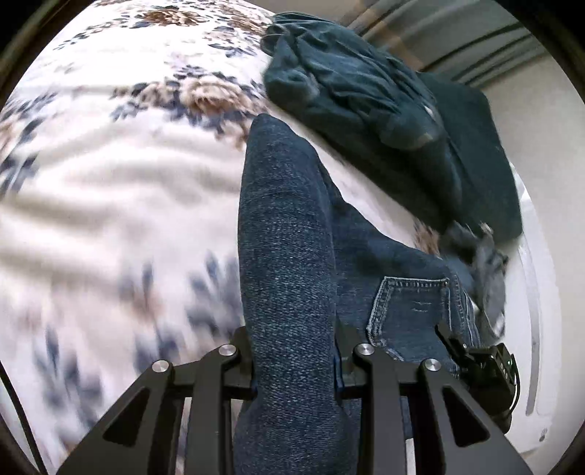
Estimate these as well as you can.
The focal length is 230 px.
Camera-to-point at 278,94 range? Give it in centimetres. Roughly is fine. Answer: Roughly 30cm from the viewpoint.
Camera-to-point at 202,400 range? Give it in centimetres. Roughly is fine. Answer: Roughly 5cm from the viewpoint.
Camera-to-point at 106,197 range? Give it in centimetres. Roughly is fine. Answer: Roughly 14cm from the viewpoint.
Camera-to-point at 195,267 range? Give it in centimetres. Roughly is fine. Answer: Roughly 18cm from the viewpoint.
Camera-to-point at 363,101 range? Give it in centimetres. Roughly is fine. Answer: Roughly 34cm from the viewpoint.
